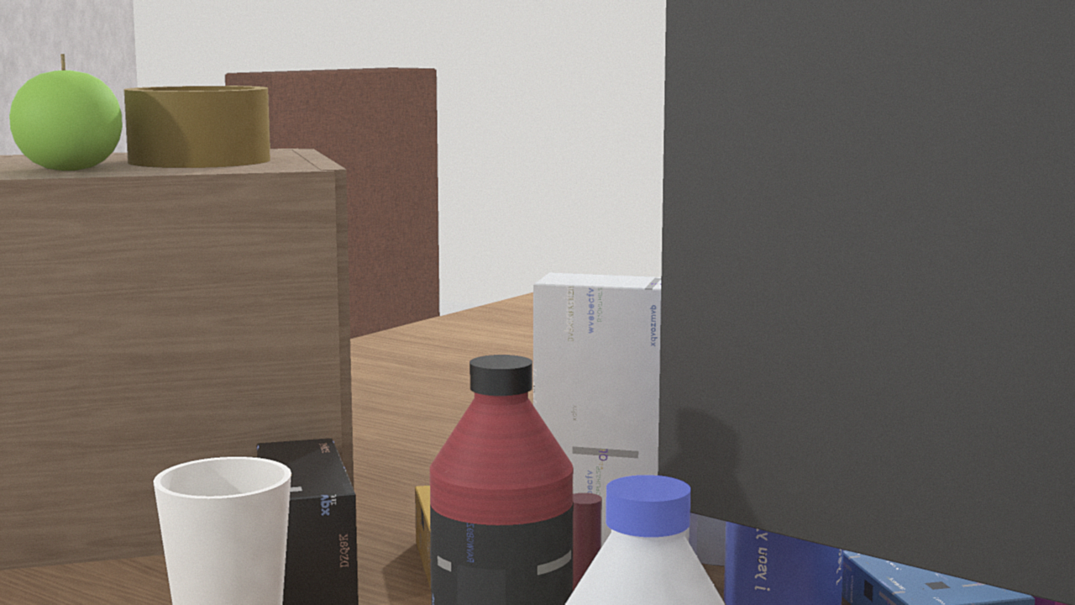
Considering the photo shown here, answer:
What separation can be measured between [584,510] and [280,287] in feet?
0.837

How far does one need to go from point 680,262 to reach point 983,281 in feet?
0.517

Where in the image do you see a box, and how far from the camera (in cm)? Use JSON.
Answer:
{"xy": [317, 523], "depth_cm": 80.3}

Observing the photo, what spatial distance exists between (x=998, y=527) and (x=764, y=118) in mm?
217

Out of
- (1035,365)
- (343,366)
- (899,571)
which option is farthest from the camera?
(343,366)

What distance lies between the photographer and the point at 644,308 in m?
0.802

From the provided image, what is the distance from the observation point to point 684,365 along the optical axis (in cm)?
73.3

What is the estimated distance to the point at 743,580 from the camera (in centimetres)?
79.4

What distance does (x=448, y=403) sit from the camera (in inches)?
49.83

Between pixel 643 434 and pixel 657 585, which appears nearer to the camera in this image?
pixel 657 585

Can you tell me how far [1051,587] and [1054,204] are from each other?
0.555ft

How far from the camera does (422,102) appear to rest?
3223 mm

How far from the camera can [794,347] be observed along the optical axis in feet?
2.271

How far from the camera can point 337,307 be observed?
905 millimetres

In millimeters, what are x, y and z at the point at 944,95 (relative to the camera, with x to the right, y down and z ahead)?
(178, -91, 627)

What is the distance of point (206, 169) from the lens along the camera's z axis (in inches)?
35.38

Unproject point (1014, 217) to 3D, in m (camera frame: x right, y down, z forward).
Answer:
(0.205, -0.037, 0.616)

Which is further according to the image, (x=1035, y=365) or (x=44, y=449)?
(x=44, y=449)
